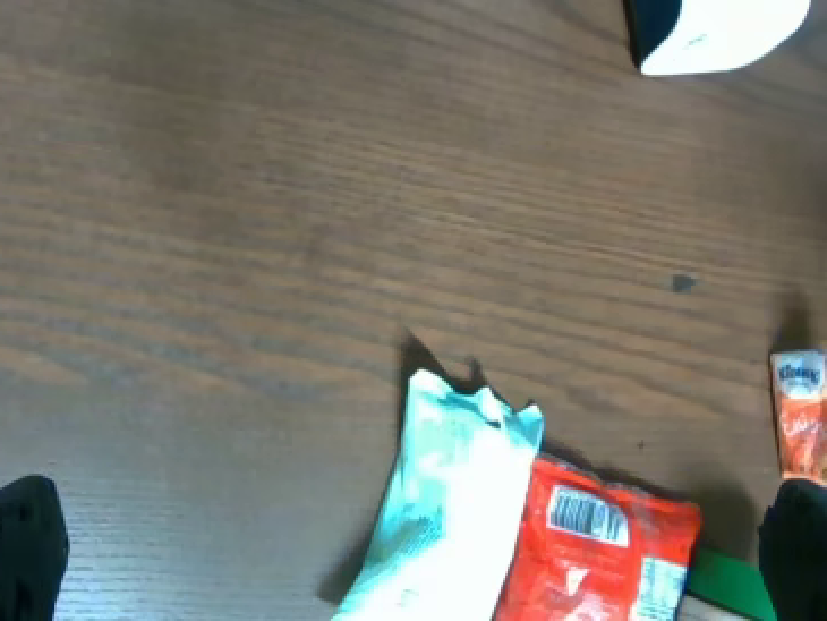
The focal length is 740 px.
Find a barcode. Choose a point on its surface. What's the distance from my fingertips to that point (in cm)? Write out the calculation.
Where the fingertips would meet: pixel (398, 519), depth ≈ 9.5 cm
Barcode: pixel (585, 515), depth ≈ 36.6 cm
Ahead = object depth - fingertip depth = 36.6 - 9.5 = 27.1 cm
Right of the fingertips ≈ 9.0 cm
Down from the fingertips ≈ 9.4 cm
Distance = √(ahead² + right² + down²) = √(27.1² + 9.0² + 9.4²) = 30.1 cm
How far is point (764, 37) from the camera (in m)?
0.410
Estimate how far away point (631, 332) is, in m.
0.418
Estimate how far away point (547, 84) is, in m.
0.422
